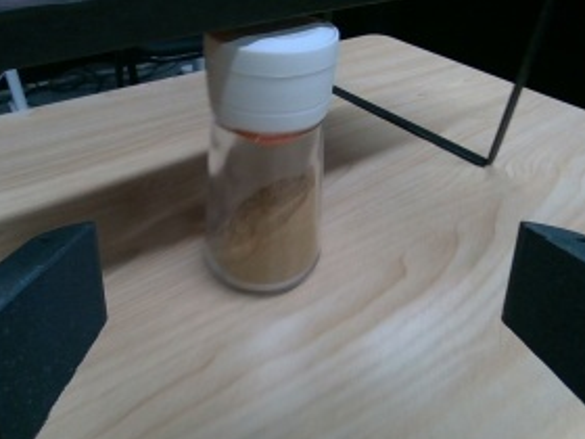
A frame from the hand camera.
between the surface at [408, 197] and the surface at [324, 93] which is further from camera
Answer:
The surface at [408, 197].
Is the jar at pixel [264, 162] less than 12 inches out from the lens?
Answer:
Yes.
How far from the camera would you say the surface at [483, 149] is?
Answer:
~18.5 inches.
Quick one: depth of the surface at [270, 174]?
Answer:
~9.7 inches.
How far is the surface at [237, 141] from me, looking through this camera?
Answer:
~9.3 inches.
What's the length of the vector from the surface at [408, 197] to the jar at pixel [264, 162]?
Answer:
~7.4 inches.
